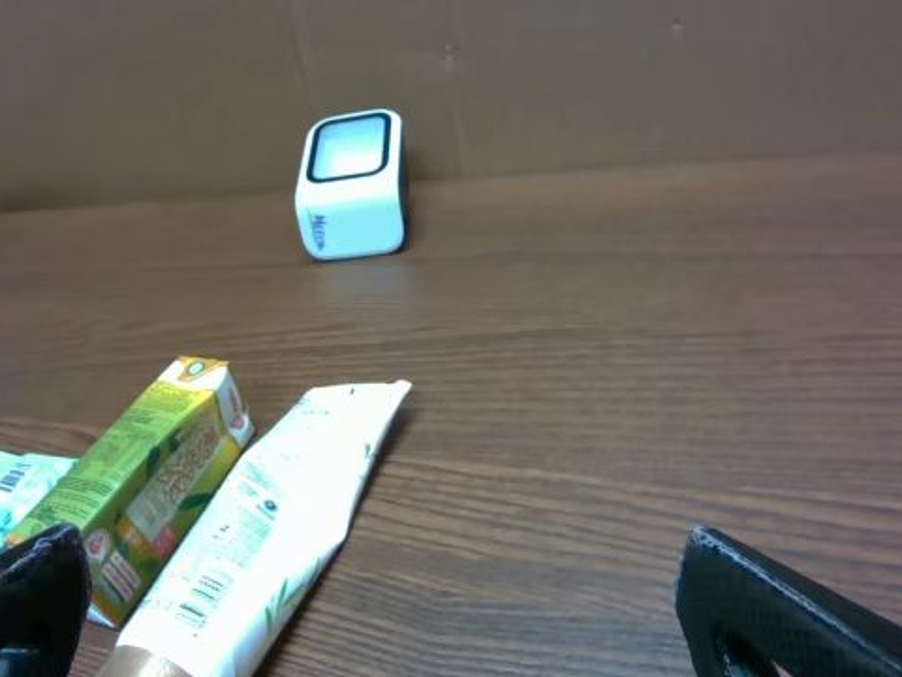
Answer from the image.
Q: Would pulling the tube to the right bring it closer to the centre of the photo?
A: Yes.
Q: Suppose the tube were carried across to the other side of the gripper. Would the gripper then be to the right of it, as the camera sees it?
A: No.
